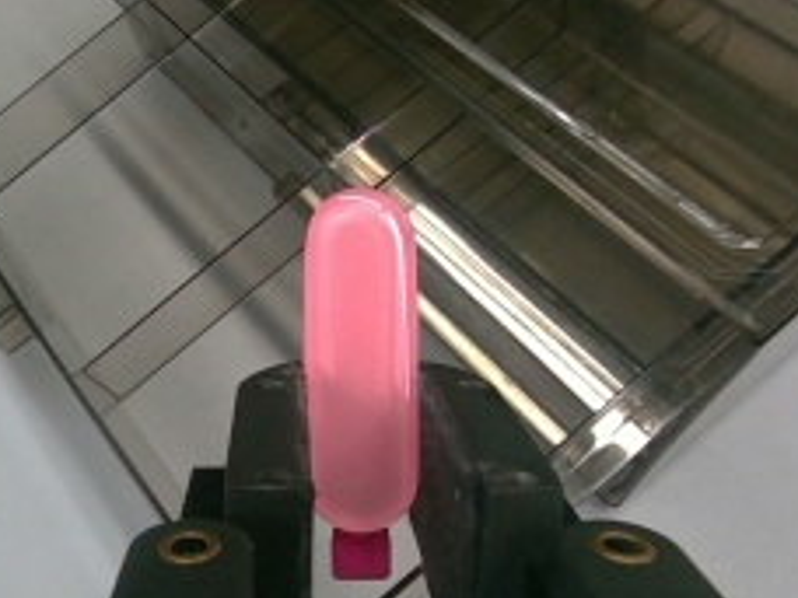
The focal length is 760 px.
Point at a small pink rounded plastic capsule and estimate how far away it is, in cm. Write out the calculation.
Location: (362, 365)
Opposite edges: (360, 190), (360, 578)
Size in the image = 578 - 190 = 388 px
Physical size ~ 4.6 cm
Distance = focal length * physical size / size in the image = 760 * 4.6 / 388 = 9.0 cm
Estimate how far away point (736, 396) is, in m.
0.204
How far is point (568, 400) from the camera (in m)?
0.211
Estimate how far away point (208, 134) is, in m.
0.277
